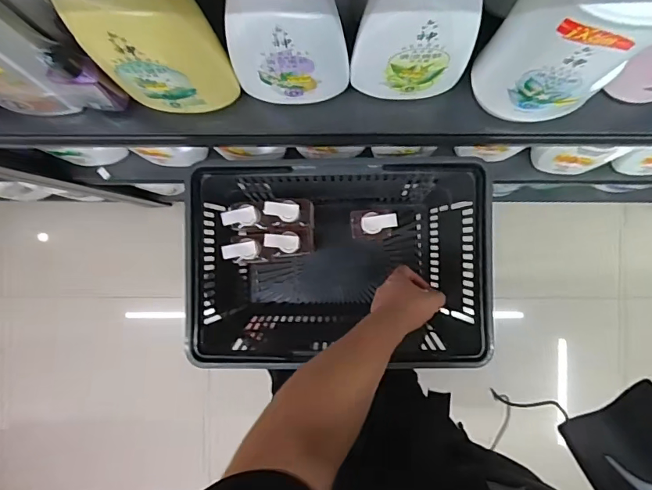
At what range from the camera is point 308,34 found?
0.362m

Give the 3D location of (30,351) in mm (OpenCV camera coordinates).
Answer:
(-968, 349, 1509)

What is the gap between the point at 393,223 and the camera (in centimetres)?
74.7

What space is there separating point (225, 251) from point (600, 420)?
559 millimetres

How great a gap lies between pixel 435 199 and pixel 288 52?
2.062 ft

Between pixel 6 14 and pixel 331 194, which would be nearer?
pixel 6 14

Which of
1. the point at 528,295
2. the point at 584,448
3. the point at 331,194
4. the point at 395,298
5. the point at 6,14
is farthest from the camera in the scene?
the point at 528,295

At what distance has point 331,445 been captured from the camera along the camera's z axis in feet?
1.325

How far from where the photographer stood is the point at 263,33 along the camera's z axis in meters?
0.356

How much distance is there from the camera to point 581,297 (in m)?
1.919

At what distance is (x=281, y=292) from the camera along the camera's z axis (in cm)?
97.2

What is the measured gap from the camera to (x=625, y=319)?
6.031 ft

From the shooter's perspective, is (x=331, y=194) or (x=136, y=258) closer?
(x=331, y=194)

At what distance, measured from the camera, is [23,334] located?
1484 millimetres

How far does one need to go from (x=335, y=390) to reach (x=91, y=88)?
1.218ft

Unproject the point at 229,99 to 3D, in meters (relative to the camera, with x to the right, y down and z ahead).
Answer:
(-0.102, -0.153, 0.485)

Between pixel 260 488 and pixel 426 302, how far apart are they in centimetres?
37.1

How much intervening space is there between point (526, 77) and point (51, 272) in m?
1.651

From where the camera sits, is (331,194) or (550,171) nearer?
(550,171)

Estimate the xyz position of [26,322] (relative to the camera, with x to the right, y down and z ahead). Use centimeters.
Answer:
(-96.5, 24.8, 148.4)

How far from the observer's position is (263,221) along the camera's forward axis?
798 mm

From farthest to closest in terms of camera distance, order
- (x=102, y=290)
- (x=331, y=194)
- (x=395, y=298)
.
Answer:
(x=102, y=290)
(x=331, y=194)
(x=395, y=298)

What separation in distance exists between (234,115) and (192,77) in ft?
0.343
